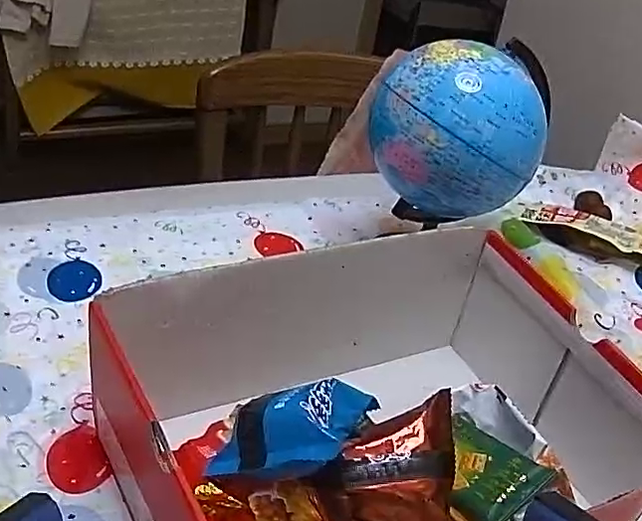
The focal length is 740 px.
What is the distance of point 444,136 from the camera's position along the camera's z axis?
523 millimetres

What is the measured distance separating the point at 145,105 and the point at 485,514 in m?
2.046

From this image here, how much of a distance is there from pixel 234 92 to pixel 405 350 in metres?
0.544

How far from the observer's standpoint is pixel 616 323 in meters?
0.619

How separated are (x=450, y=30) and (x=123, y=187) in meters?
2.114

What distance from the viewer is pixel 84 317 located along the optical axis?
1.742 ft

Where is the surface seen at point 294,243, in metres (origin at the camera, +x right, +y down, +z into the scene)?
(-0.024, -0.016, 0.662)

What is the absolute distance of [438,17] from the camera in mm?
3497

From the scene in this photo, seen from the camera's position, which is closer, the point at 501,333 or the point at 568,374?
the point at 568,374

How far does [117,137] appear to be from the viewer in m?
2.293

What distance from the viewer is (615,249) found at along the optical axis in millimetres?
733

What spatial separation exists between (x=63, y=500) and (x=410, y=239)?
0.274 meters

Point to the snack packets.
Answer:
(362, 466)

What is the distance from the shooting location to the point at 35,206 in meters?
0.642

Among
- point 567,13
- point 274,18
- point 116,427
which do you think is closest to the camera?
point 116,427

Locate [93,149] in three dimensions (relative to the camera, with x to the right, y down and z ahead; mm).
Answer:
(-711, -356, 2253)

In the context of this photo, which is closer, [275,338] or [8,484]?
[8,484]

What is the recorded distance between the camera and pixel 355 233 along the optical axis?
27.28 inches
